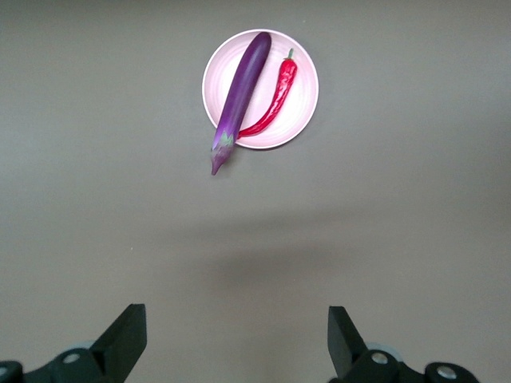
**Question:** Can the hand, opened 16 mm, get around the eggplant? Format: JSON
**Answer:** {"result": false}

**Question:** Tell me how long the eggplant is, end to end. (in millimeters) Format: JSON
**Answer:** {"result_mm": 249}

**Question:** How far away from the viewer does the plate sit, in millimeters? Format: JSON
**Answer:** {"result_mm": 547}

